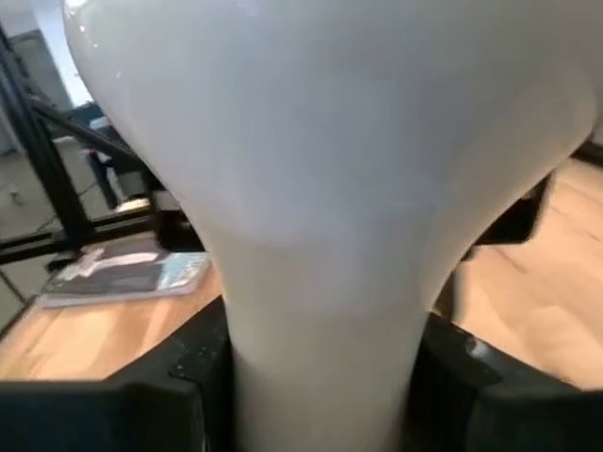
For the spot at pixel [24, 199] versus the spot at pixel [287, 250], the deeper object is the spot at pixel [24, 199].
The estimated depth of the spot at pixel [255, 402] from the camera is 0.07 m.
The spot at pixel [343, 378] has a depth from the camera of 0.07 m.
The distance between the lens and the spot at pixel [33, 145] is 0.53 m.
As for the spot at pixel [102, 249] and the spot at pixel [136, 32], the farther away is the spot at pixel [102, 249].
